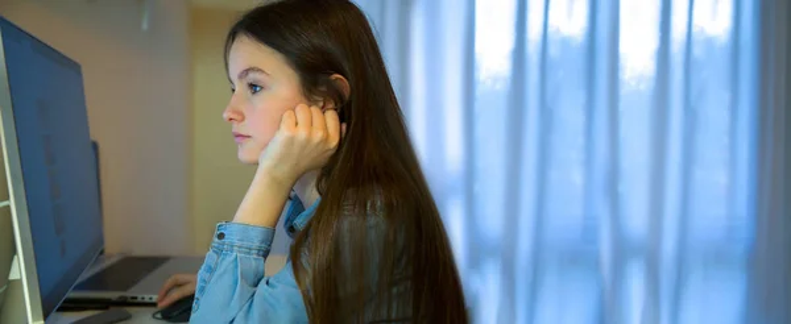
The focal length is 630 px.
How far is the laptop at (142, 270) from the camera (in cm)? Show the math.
Endpoints: (96, 141), (96, 306)
Real size: about 34.2 cm
Size in pixels = 306 - 141 = 165 px
Distance = focal length * real size / size in pixels = 630 * 34.2 / 165 = 130.6 cm
